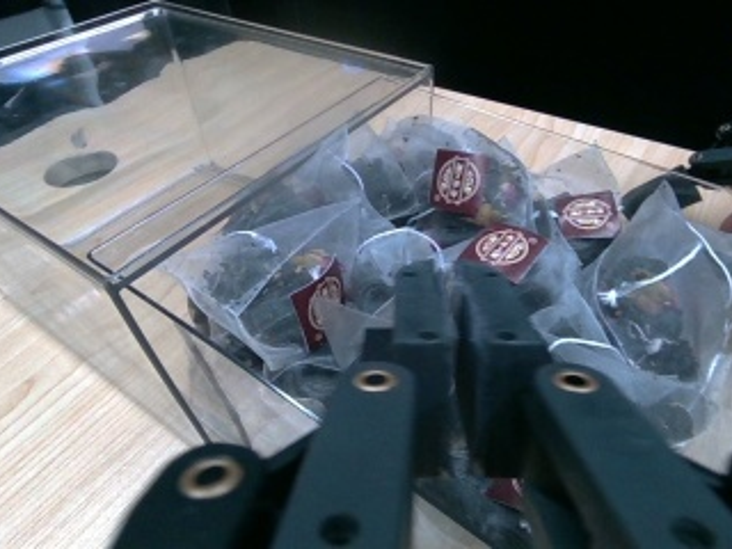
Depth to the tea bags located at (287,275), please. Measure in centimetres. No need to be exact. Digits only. 13
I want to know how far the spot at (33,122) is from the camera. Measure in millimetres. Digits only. 264
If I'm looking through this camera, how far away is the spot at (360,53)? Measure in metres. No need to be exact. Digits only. 0.22
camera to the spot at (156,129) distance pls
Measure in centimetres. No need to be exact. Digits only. 32
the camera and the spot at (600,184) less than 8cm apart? No.
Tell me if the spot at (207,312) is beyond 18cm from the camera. No.
